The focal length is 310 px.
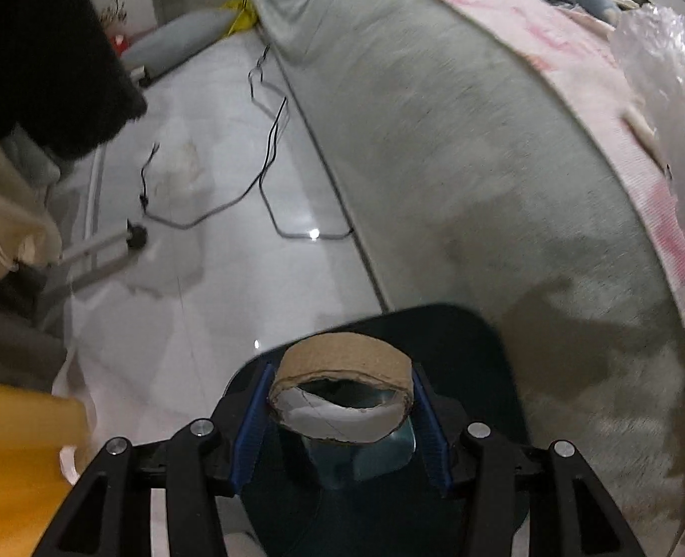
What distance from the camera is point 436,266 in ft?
0.879

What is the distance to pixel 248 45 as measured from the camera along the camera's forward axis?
0.810 metres

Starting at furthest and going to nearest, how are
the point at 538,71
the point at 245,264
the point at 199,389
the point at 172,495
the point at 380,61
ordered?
the point at 245,264 → the point at 199,389 → the point at 380,61 → the point at 538,71 → the point at 172,495

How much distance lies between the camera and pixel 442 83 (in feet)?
0.670

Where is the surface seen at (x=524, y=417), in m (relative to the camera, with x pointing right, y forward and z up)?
(0.142, 0.192, -0.107)

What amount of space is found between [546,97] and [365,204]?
0.896 ft

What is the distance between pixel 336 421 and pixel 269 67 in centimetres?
96.6

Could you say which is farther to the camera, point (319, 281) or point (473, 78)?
point (319, 281)

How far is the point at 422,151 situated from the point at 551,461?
24.5cm

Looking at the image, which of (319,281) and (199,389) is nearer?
(199,389)

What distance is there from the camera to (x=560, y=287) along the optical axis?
5.97 inches

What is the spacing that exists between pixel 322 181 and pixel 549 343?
524 mm

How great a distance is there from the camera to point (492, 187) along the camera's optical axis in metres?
0.186

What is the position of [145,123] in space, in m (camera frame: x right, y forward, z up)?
(-0.535, 0.639, 0.433)

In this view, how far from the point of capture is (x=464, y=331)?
0.771 ft

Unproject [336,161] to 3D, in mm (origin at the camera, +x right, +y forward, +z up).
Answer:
(-9, 456, 181)

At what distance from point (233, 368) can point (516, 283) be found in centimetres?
42.2

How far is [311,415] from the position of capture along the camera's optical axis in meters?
0.107

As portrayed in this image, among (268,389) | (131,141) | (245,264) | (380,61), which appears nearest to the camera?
(268,389)

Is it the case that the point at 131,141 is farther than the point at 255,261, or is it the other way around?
the point at 131,141

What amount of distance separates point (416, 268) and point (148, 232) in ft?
1.691

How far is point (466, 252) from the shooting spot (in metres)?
0.222

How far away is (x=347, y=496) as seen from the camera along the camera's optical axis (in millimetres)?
378
